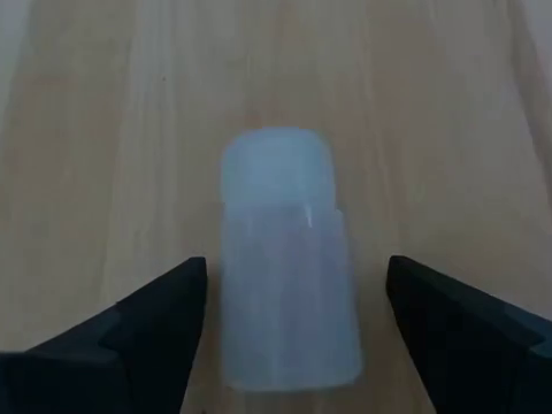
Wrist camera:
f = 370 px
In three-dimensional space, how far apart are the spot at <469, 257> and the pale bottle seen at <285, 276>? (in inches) Roughly 2.3 in
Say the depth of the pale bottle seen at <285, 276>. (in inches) Roughly 3.7 in
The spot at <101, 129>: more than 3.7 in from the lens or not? Yes
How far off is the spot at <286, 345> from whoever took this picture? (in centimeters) Roughly 9.0 cm
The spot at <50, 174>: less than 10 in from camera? Yes
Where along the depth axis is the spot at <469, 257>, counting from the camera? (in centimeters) Roughly 11.1 cm
